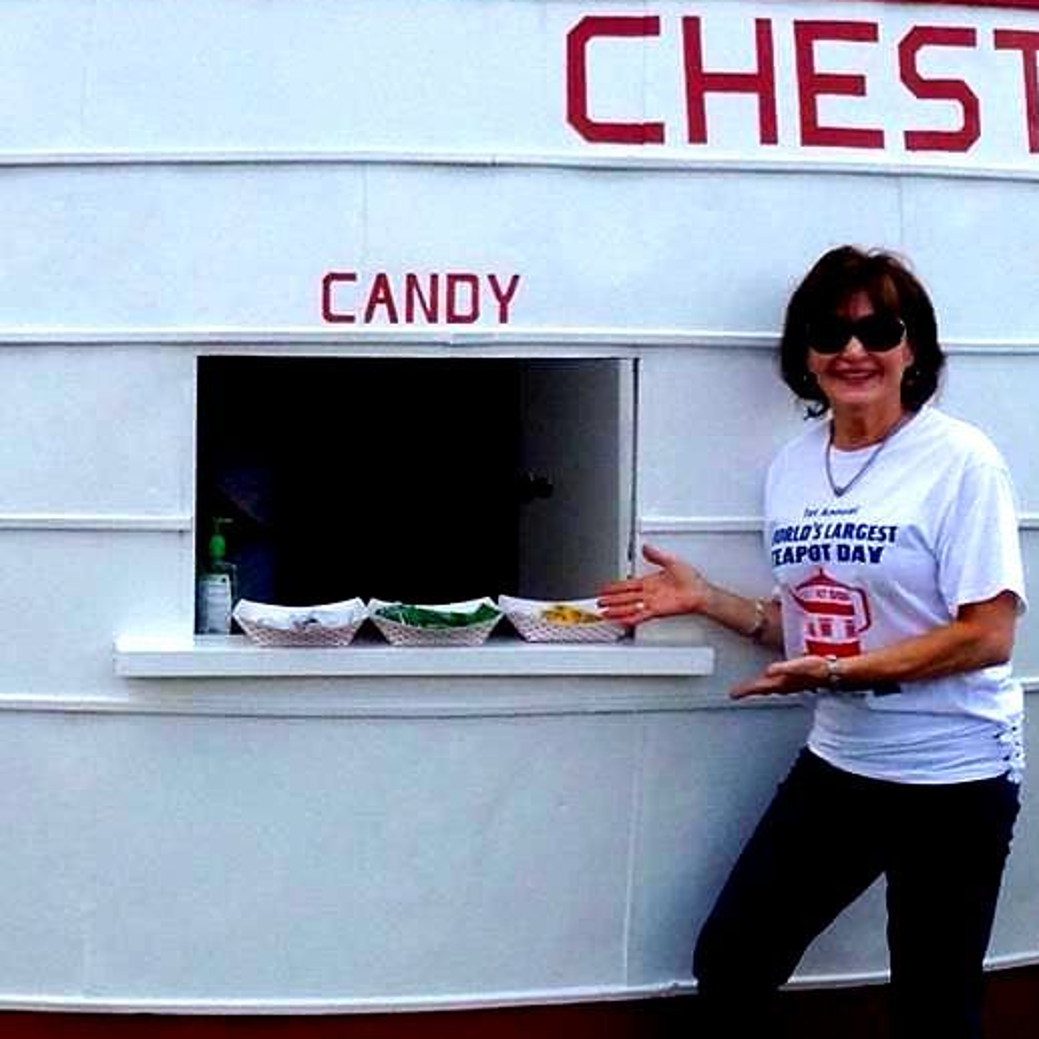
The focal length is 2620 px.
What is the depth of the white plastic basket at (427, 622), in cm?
485.9
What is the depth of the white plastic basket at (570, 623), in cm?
493.0
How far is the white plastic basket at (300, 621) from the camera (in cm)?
478.9
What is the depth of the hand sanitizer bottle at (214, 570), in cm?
490.2
